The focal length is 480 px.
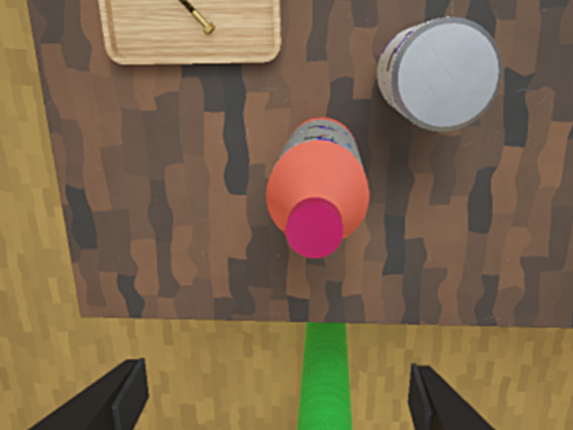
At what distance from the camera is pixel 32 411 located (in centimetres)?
136.5

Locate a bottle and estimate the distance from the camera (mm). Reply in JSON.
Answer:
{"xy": [318, 180], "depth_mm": 275}

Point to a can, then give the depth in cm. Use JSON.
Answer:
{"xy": [441, 73], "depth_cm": 31.3}

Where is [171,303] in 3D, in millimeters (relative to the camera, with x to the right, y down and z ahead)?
(-121, 94, 513)

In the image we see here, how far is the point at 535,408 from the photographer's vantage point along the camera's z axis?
4.029ft

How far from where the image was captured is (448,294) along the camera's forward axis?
482mm

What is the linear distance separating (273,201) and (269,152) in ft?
0.530

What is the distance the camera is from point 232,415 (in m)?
1.315

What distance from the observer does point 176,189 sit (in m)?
0.472

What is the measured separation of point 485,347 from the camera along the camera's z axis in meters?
1.184

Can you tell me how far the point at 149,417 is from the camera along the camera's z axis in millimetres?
1339

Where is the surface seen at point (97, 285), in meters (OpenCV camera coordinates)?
(-0.198, 0.075, 0.514)

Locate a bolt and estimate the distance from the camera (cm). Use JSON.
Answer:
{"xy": [194, 12], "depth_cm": 41.0}

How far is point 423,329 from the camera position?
1183mm
